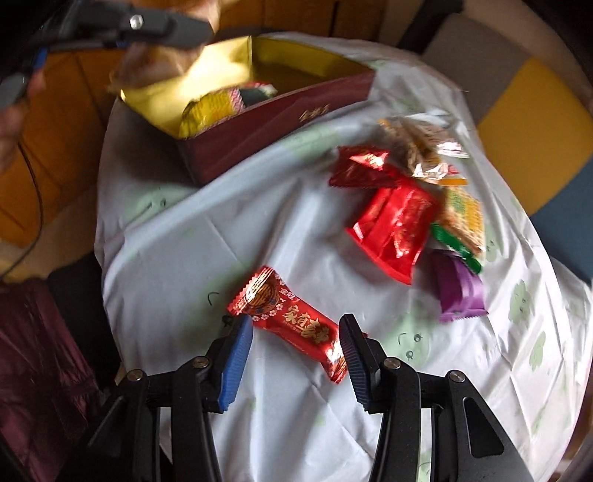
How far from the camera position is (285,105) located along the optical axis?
6.41 inches

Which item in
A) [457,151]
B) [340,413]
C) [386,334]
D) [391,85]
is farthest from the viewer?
[391,85]

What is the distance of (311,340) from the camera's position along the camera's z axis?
4.92 inches

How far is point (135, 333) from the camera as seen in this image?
129 mm

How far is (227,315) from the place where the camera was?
0.140 metres

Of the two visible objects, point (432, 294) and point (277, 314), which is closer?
point (277, 314)

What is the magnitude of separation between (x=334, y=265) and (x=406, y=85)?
403 millimetres

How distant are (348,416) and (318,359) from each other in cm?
5.2

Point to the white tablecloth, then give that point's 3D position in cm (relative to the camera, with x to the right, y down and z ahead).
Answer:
(185, 241), at (-8.3, -1.3, 15.7)

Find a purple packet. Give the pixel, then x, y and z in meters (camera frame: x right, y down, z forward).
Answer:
(460,292), at (0.122, 0.025, 0.136)

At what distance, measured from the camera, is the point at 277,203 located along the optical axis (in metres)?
0.172

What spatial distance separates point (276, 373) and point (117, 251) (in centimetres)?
15.9

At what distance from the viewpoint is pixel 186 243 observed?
0.514 feet

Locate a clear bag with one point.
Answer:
[418,145]

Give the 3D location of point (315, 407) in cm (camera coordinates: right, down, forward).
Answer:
(1.3, 9.5, 12.4)

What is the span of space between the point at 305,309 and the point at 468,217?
16.2 cm

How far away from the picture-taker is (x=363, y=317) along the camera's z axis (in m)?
0.150

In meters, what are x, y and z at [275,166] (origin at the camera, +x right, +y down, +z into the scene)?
(-0.017, -0.082, 0.189)

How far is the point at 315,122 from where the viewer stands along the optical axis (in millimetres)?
206

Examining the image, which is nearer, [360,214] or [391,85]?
[360,214]

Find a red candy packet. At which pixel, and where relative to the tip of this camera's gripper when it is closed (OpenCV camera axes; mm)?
(292, 318), offset (-3, -2, -1)
